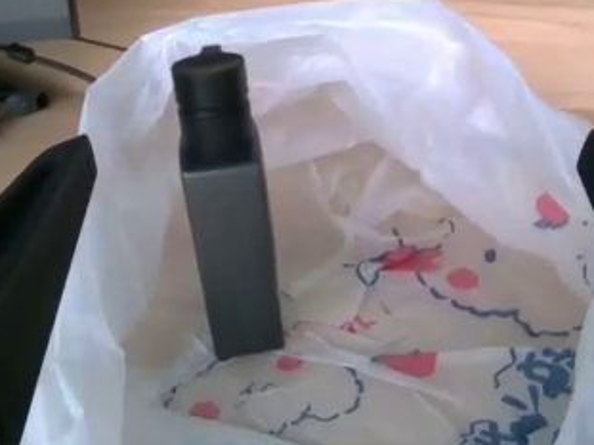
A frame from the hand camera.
teleop here, will the dark pump bottle fit between the pads at 2 inches open? Reply YES or NO.

YES

Estimate depth: the bag. Round it. Use a full sentence.

The bag is at a depth of 11 inches.

Using depth, how far is the dark pump bottle @ 218,138 from the bag @ 461,377? Round it. Use a full sentence.

The vector from the dark pump bottle @ 218,138 to the bag @ 461,377 has a length of 6 inches.

Next: overall length of the dark pump bottle. Round it. Use a full sentence.

The longest measurement of the dark pump bottle is around 6 inches.

